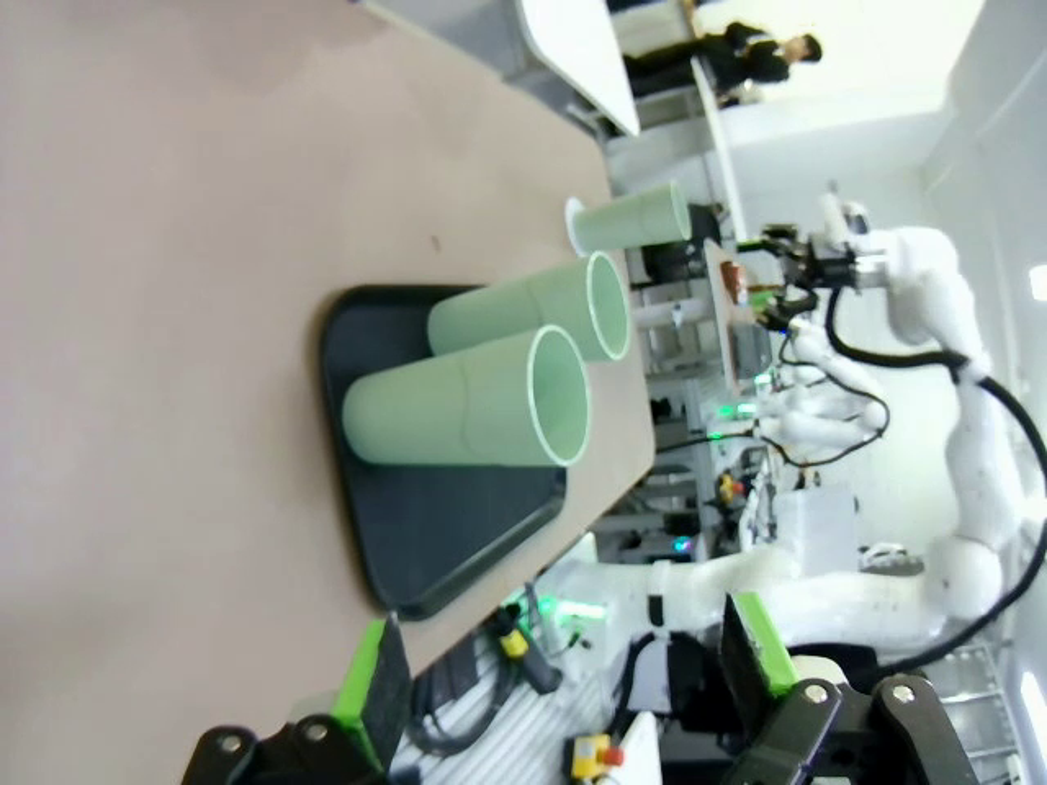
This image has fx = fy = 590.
the pale green cup located at (503, 401) estimated length - 17.2 centimeters
the pale green cup located at (503, 401) measured width - 7.1 centimeters
larger camera distance the pale green cup located at (503, 401) or the black tray - the black tray
